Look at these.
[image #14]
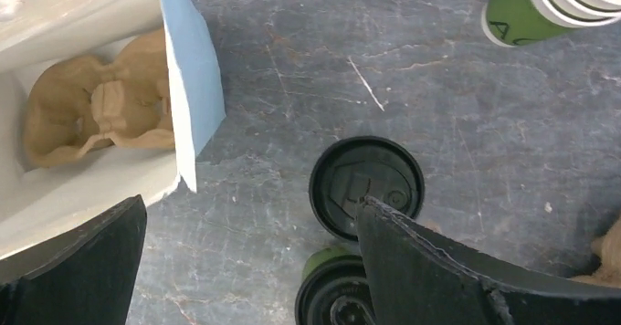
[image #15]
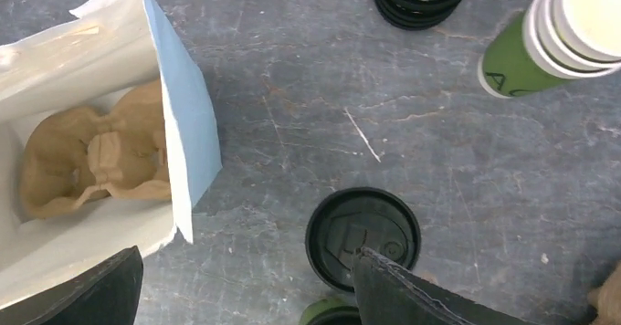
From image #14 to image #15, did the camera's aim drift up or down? up
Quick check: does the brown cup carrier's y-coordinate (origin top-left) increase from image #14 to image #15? yes
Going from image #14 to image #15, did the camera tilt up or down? up
